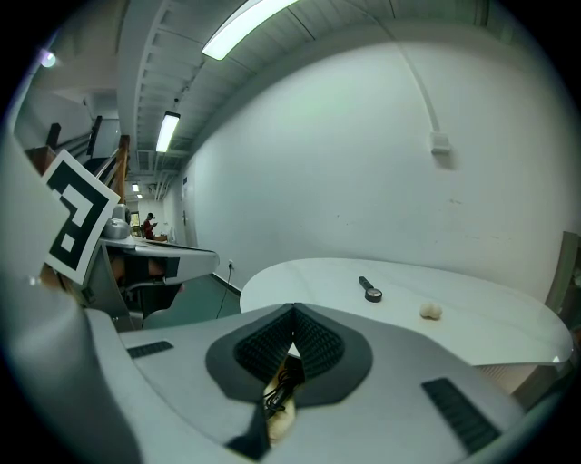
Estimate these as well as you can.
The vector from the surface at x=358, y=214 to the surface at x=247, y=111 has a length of 150cm.
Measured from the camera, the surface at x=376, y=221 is 63cm away.
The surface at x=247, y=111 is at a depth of 112cm.
